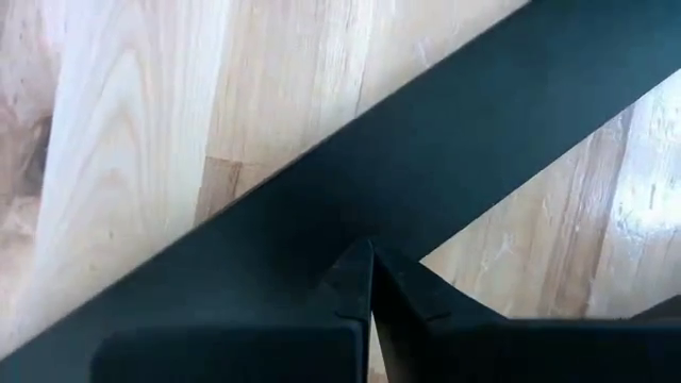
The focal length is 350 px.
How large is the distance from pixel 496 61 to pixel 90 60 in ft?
0.415

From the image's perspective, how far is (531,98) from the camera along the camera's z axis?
0.118 meters

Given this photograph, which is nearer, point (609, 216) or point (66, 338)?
point (66, 338)

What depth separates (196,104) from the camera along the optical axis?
10.6cm

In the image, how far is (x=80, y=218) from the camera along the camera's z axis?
0.103m

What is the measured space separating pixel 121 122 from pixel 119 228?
32 mm

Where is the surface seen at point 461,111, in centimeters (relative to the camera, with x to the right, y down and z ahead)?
(4.0, -2.8, 11.6)

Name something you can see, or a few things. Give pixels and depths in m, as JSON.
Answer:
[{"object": "black strip", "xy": [447, 138], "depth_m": 0.116}]

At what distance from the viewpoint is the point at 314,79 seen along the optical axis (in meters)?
0.112

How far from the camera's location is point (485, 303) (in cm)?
13.0

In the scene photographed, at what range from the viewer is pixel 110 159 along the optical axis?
0.103m

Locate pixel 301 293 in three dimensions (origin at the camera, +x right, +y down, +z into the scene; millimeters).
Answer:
(-14, 32, 114)

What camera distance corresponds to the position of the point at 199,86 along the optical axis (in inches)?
4.17

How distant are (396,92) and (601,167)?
8.7 cm

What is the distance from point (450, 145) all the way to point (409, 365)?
0.241ft

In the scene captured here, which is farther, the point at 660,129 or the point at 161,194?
the point at 660,129

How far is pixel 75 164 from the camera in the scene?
101mm
